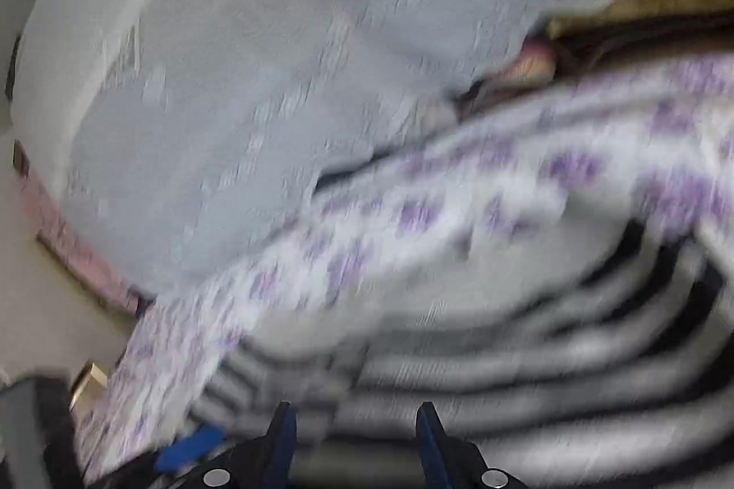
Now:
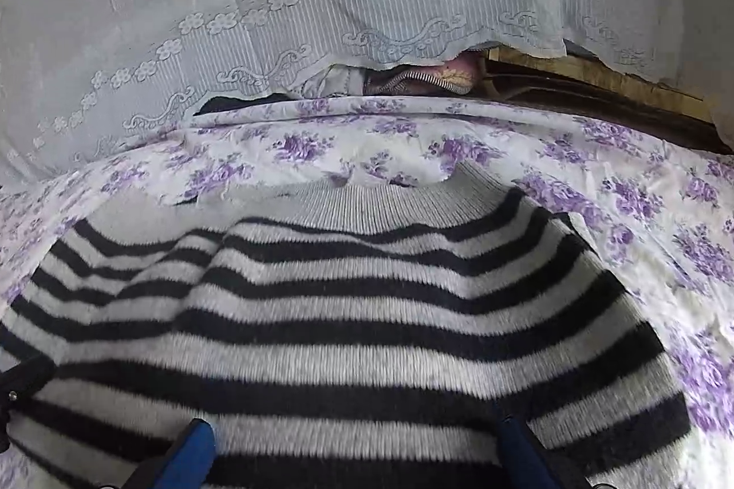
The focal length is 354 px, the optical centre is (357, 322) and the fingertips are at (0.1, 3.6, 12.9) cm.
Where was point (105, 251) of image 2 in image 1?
[269, 368]
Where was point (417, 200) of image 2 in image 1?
[538, 261]
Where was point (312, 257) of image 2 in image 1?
[449, 358]
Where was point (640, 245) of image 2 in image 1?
out of view
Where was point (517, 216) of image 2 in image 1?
[642, 254]
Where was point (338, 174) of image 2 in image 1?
[460, 236]
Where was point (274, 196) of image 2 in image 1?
[407, 280]
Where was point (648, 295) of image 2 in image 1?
out of view
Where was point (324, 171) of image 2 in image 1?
[447, 235]
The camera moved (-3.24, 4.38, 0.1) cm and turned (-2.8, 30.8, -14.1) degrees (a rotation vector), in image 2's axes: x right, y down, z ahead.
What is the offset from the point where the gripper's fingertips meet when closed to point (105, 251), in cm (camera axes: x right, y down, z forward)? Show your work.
Same point in image 1: (269, 368)
Lens distortion: too large to triangulate
Depth ≈ 22.9 cm
Right of the camera ≈ -20.5 cm
Down from the camera ≈ -5.7 cm
From the fingertips = (right, down, depth) - fingertips = (-20.5, -5.7, 22.9) - (0.1, 3.6, 12.9) = (-20.6, -9.3, 10.0) cm
Between the fingers? no
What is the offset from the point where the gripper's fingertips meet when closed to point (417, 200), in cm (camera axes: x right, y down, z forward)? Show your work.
Same point in image 1: (538, 261)
Lens distortion: too large to triangulate
Depth ≈ 22.2 cm
Right of the camera ≈ 4.0 cm
Down from the camera ≈ -8.1 cm
From the fingertips = (right, down, depth) - fingertips = (4.0, -8.1, 22.2) - (0.1, 3.6, 12.9) = (3.9, -11.7, 9.3) cm
Between the fingers? no
